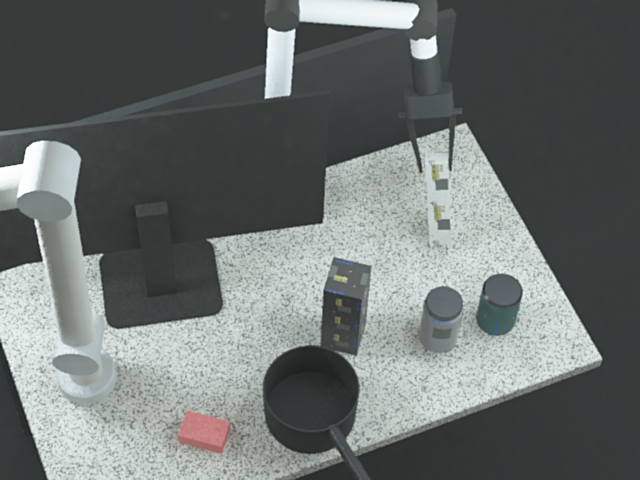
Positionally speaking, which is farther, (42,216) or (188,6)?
(188,6)

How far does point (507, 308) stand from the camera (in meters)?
2.70

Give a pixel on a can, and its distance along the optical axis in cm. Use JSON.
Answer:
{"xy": [499, 304], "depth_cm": 269.4}

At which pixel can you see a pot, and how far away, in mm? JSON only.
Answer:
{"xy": [313, 402], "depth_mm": 2696}

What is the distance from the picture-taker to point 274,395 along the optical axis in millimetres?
2701

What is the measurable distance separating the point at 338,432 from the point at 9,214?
0.67 metres

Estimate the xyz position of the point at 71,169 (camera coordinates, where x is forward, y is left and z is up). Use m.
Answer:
(2.179, 0.362, 0.103)

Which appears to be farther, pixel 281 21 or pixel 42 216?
pixel 281 21

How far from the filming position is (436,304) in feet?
8.75

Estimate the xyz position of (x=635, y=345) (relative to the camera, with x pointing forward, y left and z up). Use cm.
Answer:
(382.7, -80.7, -27.0)

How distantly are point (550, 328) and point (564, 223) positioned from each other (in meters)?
1.27

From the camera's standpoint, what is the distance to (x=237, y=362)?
2.74 metres

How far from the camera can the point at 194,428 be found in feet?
8.64

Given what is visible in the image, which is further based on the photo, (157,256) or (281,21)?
(157,256)

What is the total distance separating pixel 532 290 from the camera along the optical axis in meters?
2.84

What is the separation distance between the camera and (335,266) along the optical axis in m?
2.62

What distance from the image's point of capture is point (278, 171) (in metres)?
2.58

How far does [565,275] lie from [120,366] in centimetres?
158.0

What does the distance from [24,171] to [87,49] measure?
2.20 meters
